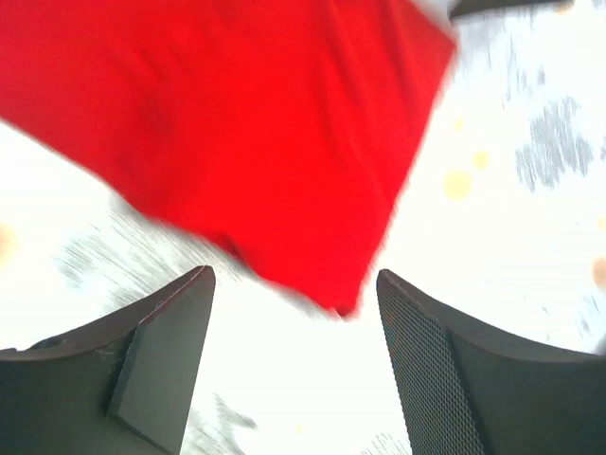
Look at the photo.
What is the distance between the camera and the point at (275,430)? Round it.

0.24 m.

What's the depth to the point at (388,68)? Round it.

0.30 m.

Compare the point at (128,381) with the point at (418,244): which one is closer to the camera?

The point at (128,381).

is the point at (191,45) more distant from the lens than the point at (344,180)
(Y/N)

N.

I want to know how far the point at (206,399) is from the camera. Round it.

0.23 m.

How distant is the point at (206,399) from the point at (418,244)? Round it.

0.19 m.

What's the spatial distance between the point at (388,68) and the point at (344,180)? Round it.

0.11 m.

